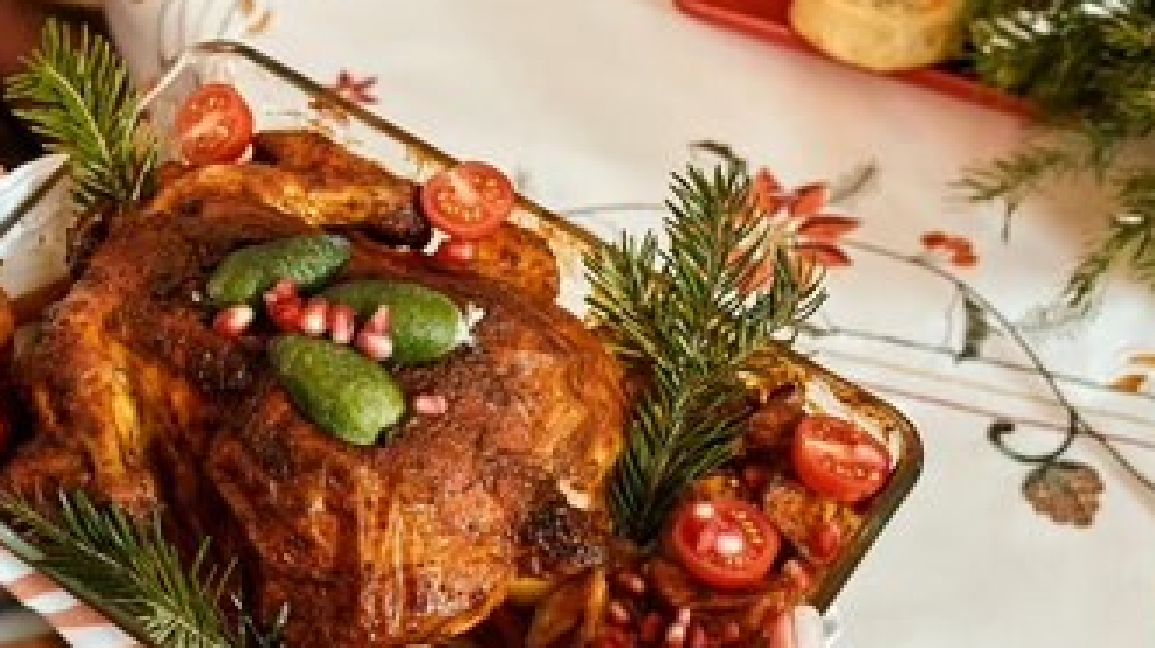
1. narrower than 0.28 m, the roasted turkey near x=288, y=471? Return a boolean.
true
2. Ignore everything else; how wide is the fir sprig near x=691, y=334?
Around 0.066 m, I'd say.
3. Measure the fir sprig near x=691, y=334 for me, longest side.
Estimated 0.129 m.
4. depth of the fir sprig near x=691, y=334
Maybe 0.835 m.
